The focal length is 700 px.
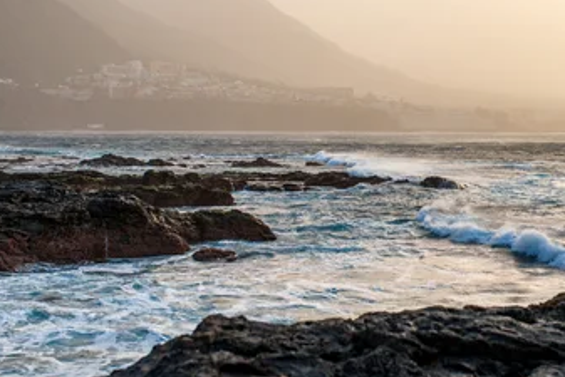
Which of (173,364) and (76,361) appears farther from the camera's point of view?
(76,361)

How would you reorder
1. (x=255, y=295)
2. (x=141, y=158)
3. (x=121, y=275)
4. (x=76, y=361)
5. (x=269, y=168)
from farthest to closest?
(x=141, y=158) > (x=269, y=168) > (x=121, y=275) > (x=255, y=295) > (x=76, y=361)

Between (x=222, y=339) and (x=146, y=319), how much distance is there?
16.6 ft

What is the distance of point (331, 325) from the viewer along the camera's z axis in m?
6.32

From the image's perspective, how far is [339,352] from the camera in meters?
5.77

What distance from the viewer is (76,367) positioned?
828 centimetres

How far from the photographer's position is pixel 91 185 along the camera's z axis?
30.5m

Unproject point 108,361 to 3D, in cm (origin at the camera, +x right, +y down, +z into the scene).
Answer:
(-197, 196, 848)

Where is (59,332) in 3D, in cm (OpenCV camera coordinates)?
(-293, 190, 991)

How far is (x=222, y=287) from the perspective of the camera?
12.7 meters

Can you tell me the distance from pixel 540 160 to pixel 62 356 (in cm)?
6339

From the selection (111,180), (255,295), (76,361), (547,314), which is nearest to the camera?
(547,314)

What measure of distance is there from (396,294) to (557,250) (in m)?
5.50

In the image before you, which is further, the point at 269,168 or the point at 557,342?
the point at 269,168

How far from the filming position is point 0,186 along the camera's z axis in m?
21.4

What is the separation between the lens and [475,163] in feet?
199

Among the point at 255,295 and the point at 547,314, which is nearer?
the point at 547,314

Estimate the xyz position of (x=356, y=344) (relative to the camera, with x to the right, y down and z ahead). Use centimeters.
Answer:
(62, 129, 590)

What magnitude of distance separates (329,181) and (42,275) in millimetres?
23076

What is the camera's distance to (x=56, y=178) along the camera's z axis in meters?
31.6

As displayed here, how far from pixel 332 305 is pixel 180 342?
5669mm

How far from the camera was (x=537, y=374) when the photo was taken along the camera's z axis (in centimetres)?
527

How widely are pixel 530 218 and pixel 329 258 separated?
32.9ft
